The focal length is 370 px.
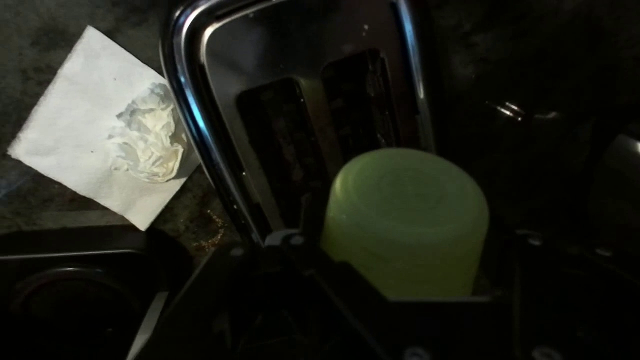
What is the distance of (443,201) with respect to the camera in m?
0.136

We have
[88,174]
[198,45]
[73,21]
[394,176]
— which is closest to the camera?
[394,176]

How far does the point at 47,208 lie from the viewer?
39.8 centimetres

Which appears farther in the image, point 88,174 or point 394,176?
point 88,174

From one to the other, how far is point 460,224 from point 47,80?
0.391 meters

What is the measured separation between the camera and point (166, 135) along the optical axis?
358 millimetres

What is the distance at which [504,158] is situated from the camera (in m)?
0.461

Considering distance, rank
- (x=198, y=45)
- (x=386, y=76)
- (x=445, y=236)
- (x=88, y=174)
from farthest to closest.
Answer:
(x=88, y=174), (x=386, y=76), (x=198, y=45), (x=445, y=236)

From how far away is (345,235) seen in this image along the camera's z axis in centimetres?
13.2

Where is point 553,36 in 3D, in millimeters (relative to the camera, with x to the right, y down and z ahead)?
(252, -158, 400)

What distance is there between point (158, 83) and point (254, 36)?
0.699 ft

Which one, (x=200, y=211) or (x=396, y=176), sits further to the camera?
(x=200, y=211)

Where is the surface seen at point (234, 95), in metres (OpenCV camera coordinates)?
(-0.047, -0.046, 0.196)

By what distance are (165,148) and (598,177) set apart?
0.520m

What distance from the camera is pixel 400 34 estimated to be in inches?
7.65

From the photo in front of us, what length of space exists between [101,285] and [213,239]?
0.432 ft

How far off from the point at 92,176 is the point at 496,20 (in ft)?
1.485

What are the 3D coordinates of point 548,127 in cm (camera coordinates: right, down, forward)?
(27.7, -6.7, 45.1)

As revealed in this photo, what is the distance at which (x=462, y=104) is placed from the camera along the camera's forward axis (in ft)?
1.371

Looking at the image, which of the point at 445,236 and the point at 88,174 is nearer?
the point at 445,236

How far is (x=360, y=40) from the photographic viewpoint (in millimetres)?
193

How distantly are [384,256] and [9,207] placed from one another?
1.450ft

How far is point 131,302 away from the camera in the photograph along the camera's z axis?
0.436m
